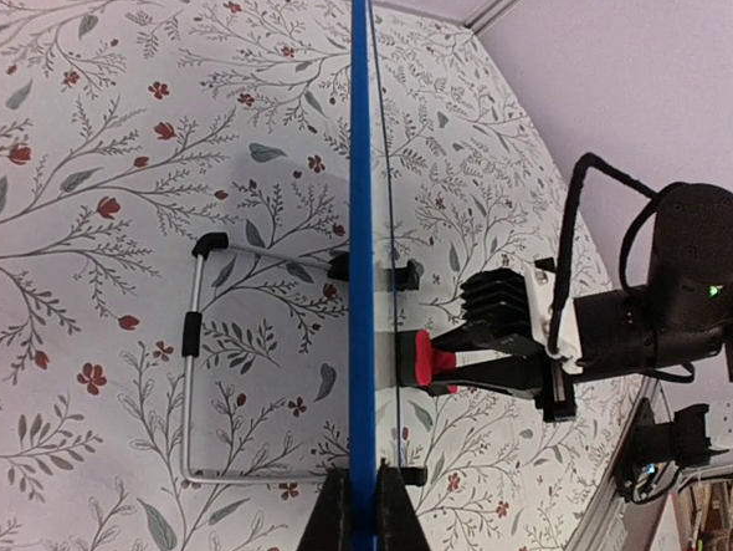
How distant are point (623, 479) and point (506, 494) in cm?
26.9

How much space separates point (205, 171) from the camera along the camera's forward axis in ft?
0.92

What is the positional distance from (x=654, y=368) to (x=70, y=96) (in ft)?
1.41

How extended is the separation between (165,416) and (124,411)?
0.02 meters

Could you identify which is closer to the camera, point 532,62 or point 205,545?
point 205,545

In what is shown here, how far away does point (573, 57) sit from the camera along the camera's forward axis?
0.62 metres

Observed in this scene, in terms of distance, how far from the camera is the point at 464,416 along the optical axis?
0.35 meters

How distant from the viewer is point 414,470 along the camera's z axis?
10.84 inches

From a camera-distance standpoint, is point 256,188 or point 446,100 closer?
point 256,188

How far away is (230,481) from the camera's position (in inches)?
8.66

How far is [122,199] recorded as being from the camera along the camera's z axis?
23.7cm

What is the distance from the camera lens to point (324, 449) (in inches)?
10.40

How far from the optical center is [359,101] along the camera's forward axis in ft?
0.39

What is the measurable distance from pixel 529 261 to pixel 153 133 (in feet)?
1.40

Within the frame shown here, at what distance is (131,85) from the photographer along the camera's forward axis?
26.1cm

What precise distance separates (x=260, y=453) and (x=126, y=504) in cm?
8.8

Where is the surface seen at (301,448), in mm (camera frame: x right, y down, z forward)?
(-42, 111, 255)

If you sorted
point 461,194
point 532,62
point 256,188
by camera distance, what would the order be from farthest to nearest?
point 532,62, point 461,194, point 256,188

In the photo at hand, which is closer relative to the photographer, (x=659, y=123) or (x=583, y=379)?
(x=583, y=379)

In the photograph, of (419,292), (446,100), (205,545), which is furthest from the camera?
(446,100)

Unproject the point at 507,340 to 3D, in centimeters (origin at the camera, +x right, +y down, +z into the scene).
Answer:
(6.5, 3.0, 18.6)

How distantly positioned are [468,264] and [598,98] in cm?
46.2

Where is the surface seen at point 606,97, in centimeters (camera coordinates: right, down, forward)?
(41.3, -30.2, 60.3)
